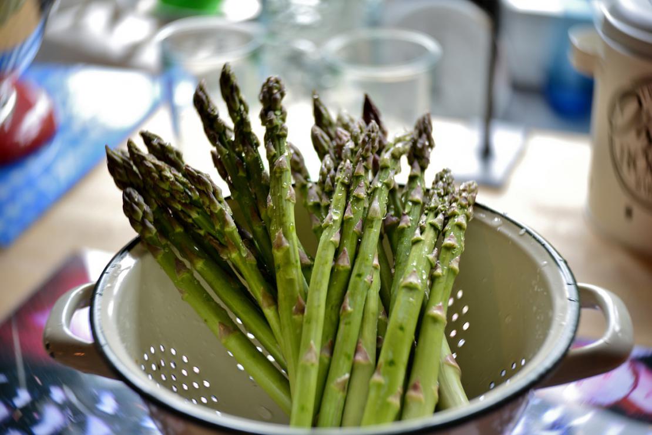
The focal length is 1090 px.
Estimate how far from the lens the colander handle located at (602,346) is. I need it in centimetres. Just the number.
48

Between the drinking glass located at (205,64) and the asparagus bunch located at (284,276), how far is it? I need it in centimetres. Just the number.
34

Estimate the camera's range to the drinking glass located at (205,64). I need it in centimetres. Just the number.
80

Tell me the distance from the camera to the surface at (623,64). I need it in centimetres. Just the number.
65

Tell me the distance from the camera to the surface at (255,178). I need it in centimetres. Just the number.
56

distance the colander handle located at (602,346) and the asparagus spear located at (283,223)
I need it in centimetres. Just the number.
16

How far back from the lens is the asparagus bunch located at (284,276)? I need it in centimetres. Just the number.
50

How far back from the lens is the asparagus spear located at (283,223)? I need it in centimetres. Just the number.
52

